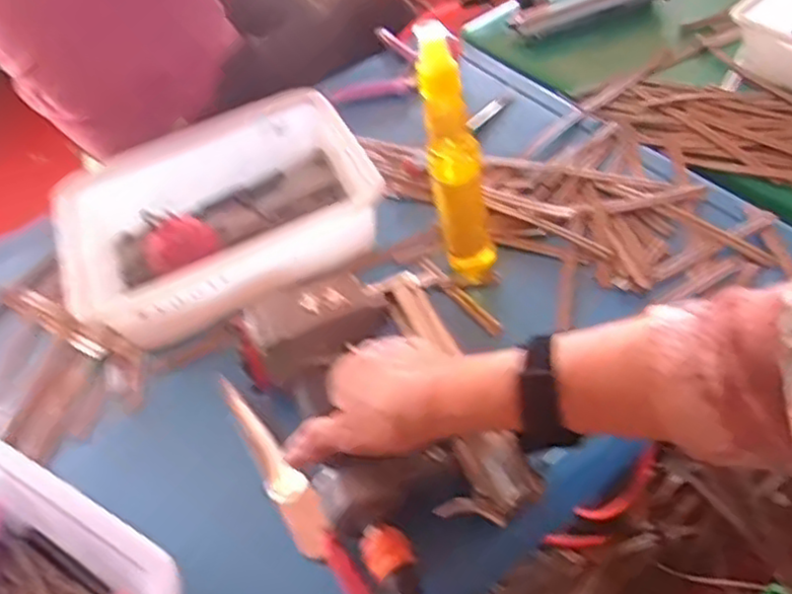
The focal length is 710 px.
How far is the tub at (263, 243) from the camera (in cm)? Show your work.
Edges: (63, 302), (378, 170)
Physical size ≈ 31.9 cm
Size in the image = √((378 - 63)² + (302 - 170)²) = 342 px
Distance = focal length × physical size / size in the image = 710 × 31.9 / 342 = 66.2 cm
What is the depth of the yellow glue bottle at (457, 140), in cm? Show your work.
Edges: (432, 21), (473, 284)
Physical size ≈ 21.1 cm
Size in the image = √((473 - 432)² + (284 - 21)²) = 266 px
Distance = focal length × physical size / size in the image = 710 × 21.1 / 266 = 56.3 cm
